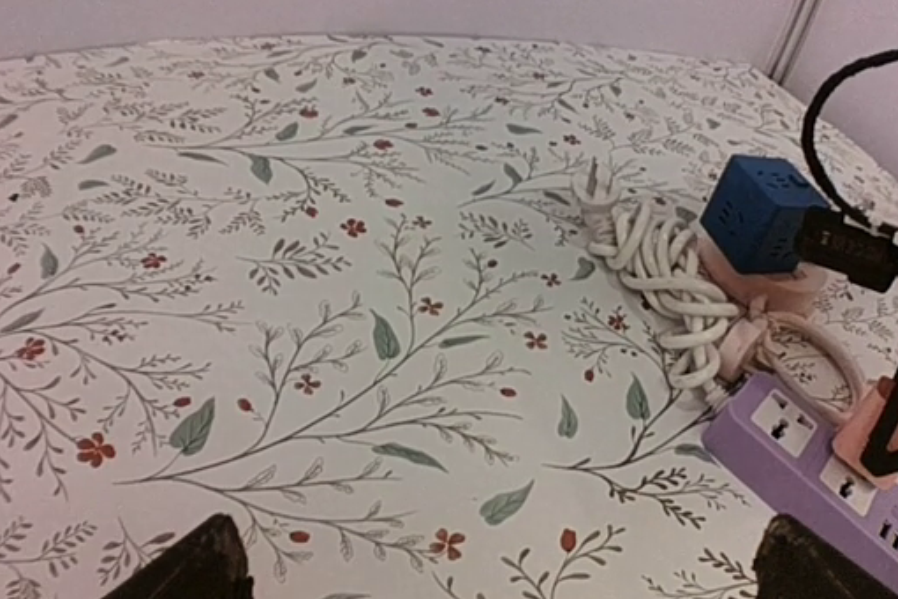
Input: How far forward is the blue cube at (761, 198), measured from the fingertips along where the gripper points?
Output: 27.4 centimetres
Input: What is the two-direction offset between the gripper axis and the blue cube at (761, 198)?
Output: 16.3 centimetres to the right and 3.1 centimetres down
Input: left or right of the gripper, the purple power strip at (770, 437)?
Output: Right
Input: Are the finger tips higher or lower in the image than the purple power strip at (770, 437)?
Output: Lower
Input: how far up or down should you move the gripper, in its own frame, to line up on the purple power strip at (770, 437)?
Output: 11.5 centimetres down
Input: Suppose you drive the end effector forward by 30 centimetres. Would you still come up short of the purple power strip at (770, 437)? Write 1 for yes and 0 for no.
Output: 0
